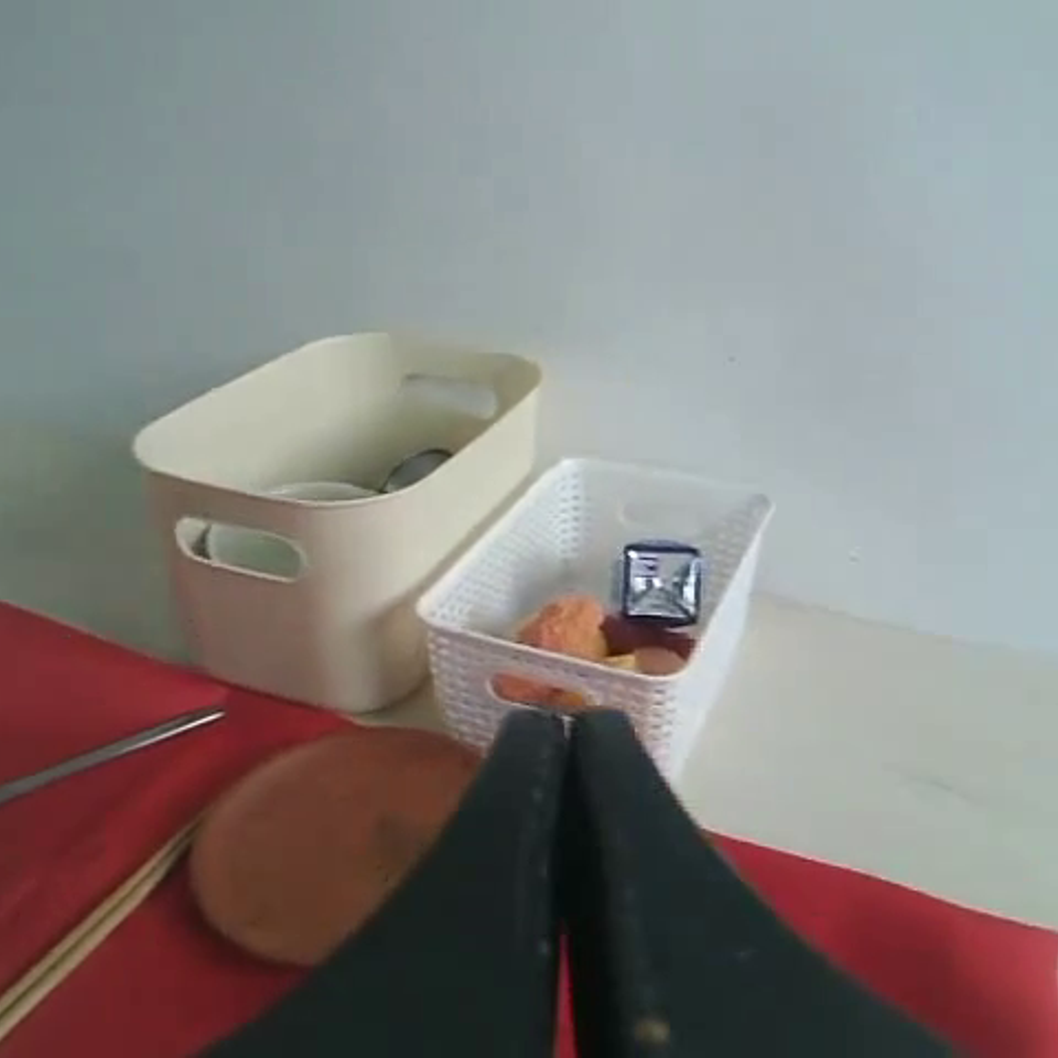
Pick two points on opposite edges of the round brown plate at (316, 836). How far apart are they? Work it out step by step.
True size ≈ 14.2 cm
Edges: (220, 932), (419, 732)
Size in pixels = √((419 - 220)² + (932 - 732)²) = 282 px
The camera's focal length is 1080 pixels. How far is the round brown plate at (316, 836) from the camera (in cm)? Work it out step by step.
Depth = focal length · true size / size in pixels = 1080 · 14.2 / 282 = 54.4 cm
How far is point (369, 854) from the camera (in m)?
0.506
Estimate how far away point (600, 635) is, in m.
0.576
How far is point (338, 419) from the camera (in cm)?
77.6
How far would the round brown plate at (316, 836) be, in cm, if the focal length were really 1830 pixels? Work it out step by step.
Depth = focal length · true size / size in pixels = 1830 · 14.2 / 282 = 92.1 cm
